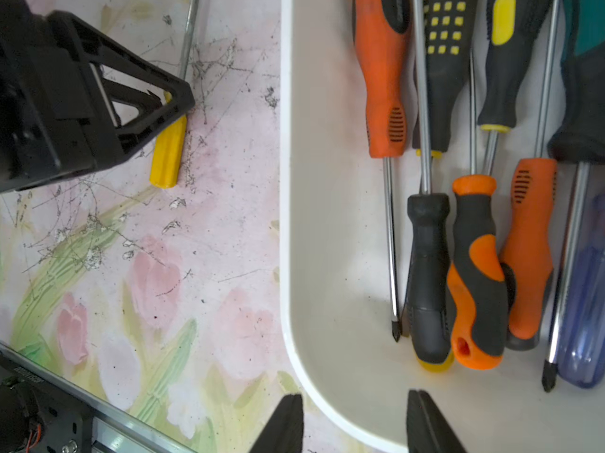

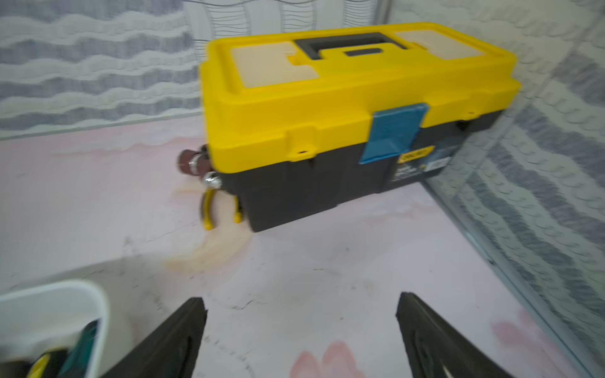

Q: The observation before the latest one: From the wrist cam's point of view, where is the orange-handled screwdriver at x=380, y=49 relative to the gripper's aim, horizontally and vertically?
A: 13 mm right and 91 mm up
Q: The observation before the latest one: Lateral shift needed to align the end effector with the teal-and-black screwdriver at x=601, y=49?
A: 97 mm right
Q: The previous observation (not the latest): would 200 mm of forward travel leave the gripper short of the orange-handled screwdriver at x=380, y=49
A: no
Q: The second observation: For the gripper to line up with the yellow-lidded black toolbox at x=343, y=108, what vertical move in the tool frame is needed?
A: 60 mm up
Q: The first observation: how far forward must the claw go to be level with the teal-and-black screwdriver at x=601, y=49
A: 79 mm
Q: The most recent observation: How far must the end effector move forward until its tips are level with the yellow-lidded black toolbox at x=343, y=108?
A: 136 mm
